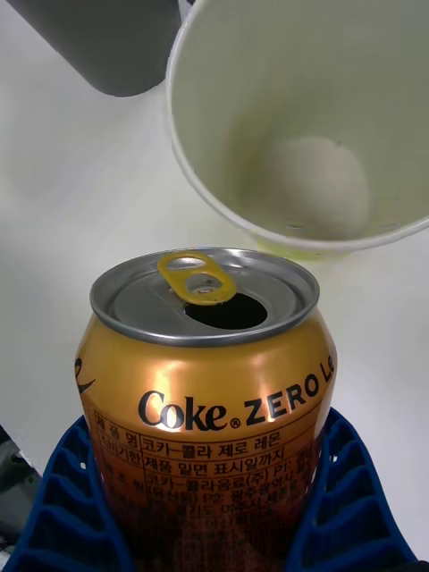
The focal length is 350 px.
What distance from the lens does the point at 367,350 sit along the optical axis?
412 millimetres

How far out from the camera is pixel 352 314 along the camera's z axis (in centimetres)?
41.9

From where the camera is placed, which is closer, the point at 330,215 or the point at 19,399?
the point at 330,215

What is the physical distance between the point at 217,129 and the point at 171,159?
0.18 metres

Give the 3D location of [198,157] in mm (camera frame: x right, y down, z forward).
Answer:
(-9, -101, 271)

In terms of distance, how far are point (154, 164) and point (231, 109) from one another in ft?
0.64

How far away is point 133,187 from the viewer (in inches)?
19.36

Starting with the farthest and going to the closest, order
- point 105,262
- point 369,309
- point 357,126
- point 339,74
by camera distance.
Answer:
point 105,262
point 369,309
point 357,126
point 339,74

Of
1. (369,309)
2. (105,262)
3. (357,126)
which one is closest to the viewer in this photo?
(357,126)

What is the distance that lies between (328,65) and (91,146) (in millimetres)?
342

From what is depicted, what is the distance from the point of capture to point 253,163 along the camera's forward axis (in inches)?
16.93

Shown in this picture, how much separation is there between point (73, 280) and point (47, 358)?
115 millimetres

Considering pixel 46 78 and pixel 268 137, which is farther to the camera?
pixel 46 78

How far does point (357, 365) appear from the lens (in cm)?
41.3

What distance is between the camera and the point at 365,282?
418 mm

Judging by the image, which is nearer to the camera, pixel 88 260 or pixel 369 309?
pixel 369 309

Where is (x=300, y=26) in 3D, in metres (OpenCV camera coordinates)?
(0.072, -0.211, 0.278)

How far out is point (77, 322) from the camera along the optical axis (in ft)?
1.59

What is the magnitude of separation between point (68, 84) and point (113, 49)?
0.17 m

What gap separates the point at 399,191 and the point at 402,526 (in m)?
0.37

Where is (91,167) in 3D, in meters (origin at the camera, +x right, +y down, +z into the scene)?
(-0.173, -0.176, 0.507)

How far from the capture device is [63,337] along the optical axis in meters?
0.48

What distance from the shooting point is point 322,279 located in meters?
0.43
